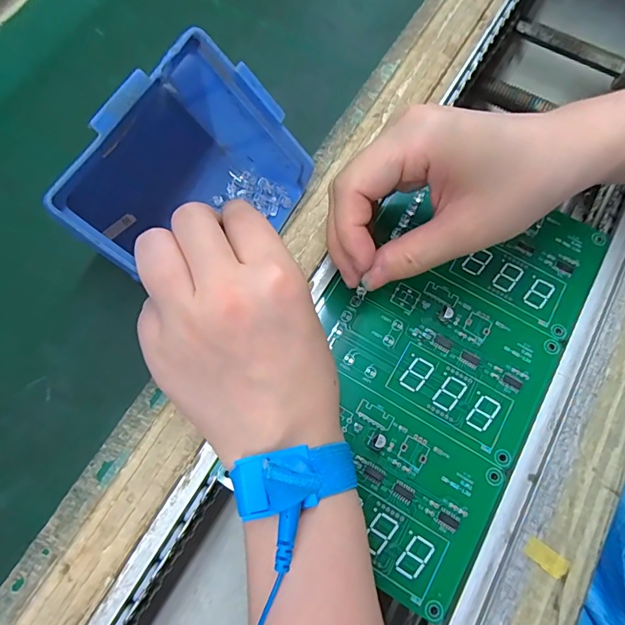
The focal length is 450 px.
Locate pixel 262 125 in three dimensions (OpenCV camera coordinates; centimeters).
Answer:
(-2.4, -9.2, 21.9)

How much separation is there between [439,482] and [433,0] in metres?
0.309

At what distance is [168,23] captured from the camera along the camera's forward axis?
0.295 metres

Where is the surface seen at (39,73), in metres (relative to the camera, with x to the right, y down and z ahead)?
(-0.170, -0.149, 0.277)

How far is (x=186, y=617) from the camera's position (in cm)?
29.1

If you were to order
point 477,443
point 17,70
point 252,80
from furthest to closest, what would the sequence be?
point 17,70 → point 477,443 → point 252,80

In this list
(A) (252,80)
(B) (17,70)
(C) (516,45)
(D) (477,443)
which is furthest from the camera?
(C) (516,45)

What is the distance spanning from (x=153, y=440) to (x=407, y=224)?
17.9 cm

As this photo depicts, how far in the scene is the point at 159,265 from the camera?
0.176m

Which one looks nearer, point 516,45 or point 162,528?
point 162,528

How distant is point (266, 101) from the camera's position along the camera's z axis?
0.211 metres

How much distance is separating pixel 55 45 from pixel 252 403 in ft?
0.895

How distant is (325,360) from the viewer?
0.195 m

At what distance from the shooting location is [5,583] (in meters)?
0.189

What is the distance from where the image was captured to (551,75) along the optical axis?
43.3 centimetres

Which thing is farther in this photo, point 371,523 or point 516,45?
point 516,45

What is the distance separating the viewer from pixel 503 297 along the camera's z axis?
0.825ft

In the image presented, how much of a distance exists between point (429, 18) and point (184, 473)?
12.57 inches

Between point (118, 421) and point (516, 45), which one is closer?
point (118, 421)

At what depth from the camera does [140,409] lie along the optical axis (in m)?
0.214

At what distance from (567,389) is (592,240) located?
3.84 inches

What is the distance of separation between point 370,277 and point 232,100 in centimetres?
10.7

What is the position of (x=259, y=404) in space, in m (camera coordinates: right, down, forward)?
(-0.021, 0.037, 0.180)
